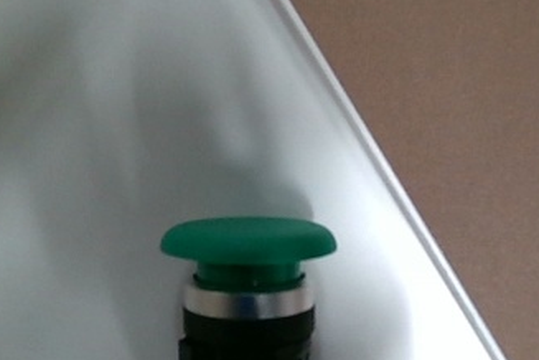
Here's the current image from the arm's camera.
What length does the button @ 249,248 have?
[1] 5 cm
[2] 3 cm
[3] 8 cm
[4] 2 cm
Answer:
2
